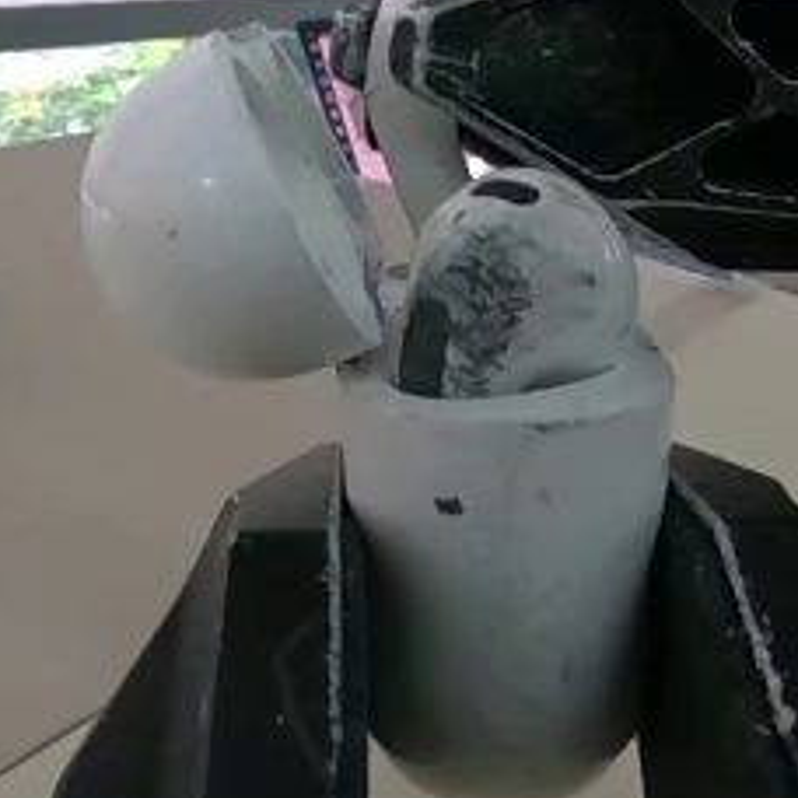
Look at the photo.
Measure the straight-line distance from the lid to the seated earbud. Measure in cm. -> About 1.6 cm
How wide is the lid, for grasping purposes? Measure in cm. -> About 1.7 cm
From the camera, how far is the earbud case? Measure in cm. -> About 8.0 cm
